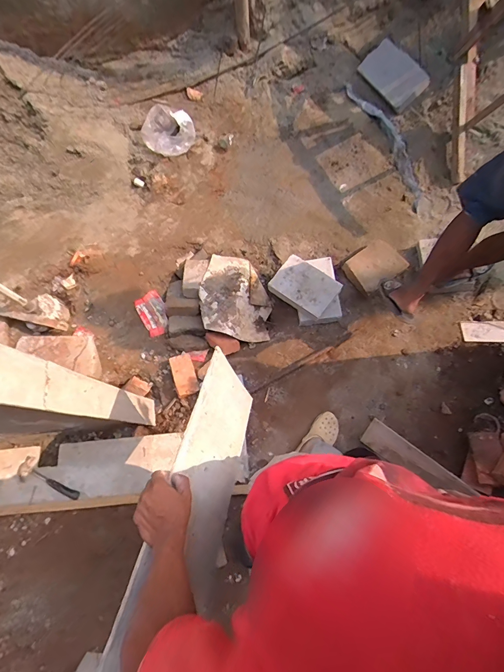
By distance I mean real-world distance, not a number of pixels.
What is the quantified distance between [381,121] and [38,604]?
8.726 feet

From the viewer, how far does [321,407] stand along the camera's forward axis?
4.595 ft

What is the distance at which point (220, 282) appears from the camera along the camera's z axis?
5.152 feet

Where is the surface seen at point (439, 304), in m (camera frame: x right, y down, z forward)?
(0.788, -0.134, 1.409)

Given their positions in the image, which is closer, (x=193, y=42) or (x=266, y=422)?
(x=266, y=422)

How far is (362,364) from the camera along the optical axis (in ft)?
4.800

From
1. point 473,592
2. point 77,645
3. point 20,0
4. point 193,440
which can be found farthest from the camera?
point 20,0

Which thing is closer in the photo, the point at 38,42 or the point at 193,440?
the point at 193,440

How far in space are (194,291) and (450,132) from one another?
1.587 metres

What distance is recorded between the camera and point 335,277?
1.532 meters

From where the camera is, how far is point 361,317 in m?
1.512

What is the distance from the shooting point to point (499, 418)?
4.052 feet

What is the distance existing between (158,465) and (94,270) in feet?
3.254

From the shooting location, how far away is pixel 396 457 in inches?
46.01

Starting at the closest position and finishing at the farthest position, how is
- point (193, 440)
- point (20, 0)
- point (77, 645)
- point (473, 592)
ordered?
point (473, 592) < point (193, 440) < point (77, 645) < point (20, 0)

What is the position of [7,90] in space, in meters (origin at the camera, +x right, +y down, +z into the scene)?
(-1.208, -1.213, 1.657)

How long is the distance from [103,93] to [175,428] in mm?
1826

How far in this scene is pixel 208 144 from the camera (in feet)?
6.034

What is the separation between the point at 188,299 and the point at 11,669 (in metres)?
1.428

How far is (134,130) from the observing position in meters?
1.817

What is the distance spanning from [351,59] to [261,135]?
66.9 cm

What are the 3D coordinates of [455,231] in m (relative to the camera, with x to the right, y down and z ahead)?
(0.768, -0.393, 1.265)

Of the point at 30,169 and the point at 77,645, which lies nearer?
the point at 77,645
